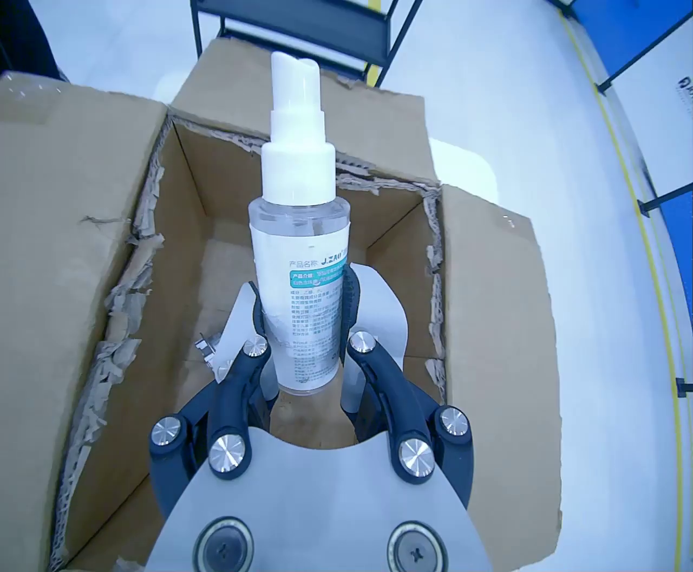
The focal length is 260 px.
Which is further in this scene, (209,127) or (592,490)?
(592,490)

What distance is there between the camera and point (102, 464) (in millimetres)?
160

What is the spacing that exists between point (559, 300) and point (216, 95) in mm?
1816

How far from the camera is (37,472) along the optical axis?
0.126m

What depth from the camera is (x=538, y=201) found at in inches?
58.80

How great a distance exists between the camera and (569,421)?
3.943 feet

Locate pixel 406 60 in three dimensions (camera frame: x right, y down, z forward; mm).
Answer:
(513, -1390, 1514)

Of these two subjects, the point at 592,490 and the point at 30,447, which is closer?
the point at 30,447

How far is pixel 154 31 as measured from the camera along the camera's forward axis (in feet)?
3.786

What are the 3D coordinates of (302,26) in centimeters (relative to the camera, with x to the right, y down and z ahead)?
(-8.1, -103.9, 98.3)

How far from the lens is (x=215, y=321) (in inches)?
12.20

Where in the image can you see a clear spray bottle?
[298, 238]

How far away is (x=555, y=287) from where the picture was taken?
1364 mm

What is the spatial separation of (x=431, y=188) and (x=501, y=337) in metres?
0.142

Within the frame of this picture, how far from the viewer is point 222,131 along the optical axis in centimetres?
20.4

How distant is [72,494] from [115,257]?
5.19 inches

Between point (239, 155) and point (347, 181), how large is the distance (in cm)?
9.5

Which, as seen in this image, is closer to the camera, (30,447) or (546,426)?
(30,447)
